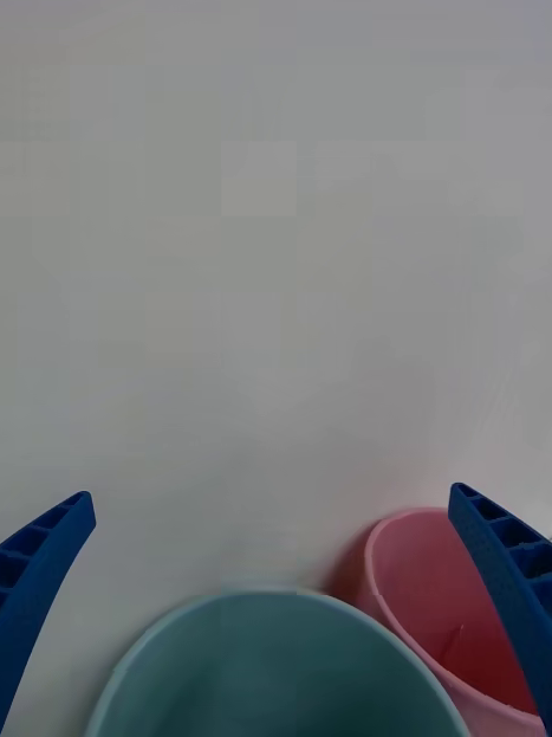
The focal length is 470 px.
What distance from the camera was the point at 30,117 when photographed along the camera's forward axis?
0.426 ft

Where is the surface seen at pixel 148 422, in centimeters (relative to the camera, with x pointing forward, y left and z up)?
(19.0, 5.2, -2.2)

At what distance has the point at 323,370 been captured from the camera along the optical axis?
245 mm

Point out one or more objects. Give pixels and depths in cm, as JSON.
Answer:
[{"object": "light blue bin", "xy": [265, 676], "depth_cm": 27.3}, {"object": "pink bin", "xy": [419, 582], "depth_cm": 38.1}]

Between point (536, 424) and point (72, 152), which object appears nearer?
point (72, 152)

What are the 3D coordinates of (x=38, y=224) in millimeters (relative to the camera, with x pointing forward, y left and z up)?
(140, 72, 44)

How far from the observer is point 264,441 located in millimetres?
237

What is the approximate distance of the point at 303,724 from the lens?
274mm

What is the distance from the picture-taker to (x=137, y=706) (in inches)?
8.65

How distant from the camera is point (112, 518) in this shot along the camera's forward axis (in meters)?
0.197

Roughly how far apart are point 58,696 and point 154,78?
26.3 cm

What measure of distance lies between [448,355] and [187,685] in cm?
25.6

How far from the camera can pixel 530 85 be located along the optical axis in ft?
0.874

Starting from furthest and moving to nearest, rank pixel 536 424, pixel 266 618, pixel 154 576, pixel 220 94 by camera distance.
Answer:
pixel 536 424 → pixel 266 618 → pixel 154 576 → pixel 220 94

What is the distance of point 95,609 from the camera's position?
210 mm

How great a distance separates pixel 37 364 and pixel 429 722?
0.242 meters

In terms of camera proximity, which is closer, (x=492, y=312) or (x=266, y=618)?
(x=266, y=618)

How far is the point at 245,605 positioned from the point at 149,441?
0.126m
